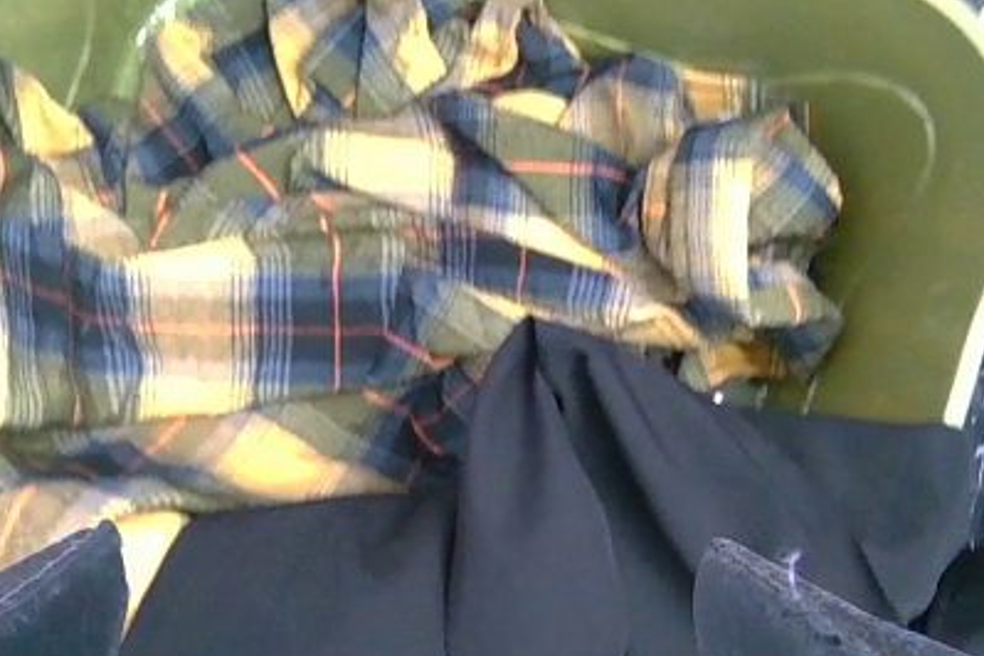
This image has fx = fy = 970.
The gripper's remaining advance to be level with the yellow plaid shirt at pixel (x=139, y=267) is twenty-four centimetres.
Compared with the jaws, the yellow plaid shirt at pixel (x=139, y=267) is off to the left.
